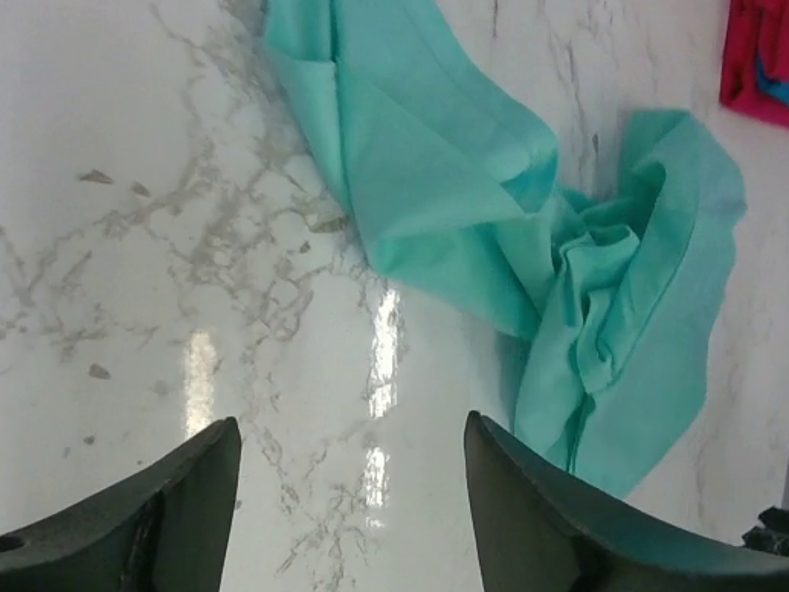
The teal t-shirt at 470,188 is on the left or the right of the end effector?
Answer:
right
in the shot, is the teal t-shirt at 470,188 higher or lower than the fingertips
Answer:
higher
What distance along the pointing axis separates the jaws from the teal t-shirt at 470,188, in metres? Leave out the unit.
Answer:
0.181
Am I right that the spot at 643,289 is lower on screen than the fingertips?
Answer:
no
